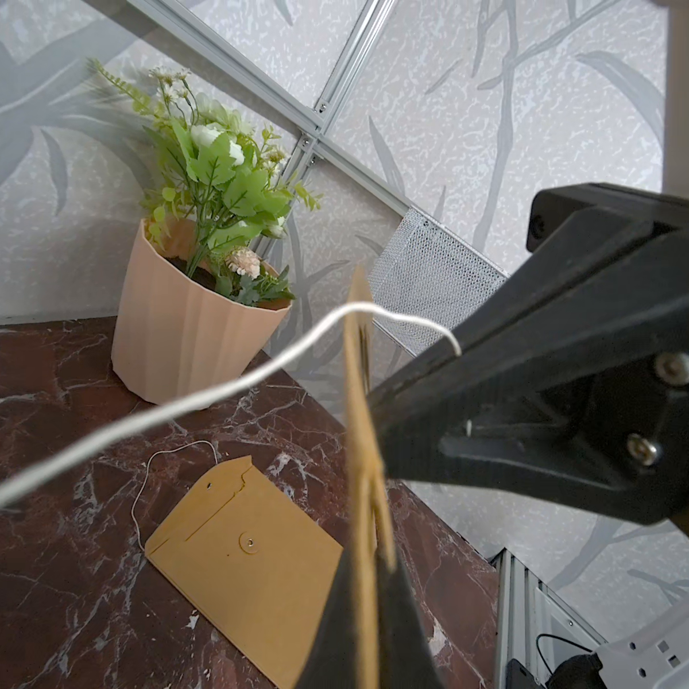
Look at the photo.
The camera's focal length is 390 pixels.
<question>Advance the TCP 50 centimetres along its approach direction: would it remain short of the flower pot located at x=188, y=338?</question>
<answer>no</answer>
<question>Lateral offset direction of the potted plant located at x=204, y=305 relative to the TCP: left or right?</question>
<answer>left</answer>
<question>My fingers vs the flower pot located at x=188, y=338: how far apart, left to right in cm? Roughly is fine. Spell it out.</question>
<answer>left twenty-one centimetres</answer>
